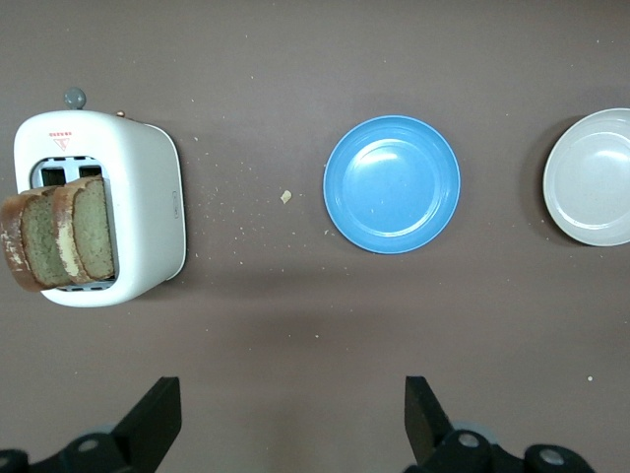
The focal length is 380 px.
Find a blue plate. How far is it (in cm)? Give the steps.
Position in the image: (392, 169)
Opposite edges: (391, 115), (391, 253)
Apparent span = 253 − 115 = 138 px
Real span ≈ 19.9 cm
Distance = focal length × real span / apparent span = 380 × 19.9 / 138 = 54.8 cm
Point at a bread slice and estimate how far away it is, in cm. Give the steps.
Position in the image: (80, 207)
Opposite edges: (75, 180), (88, 281)
Apparent span = √((88 − 75)² + (281 − 180)²) = 102 px
Real span ≈ 10.3 cm
Distance = focal length × real span / apparent span = 380 × 10.3 / 102 = 38.4 cm
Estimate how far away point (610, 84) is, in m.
0.55
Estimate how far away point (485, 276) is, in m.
0.59
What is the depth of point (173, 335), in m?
0.61
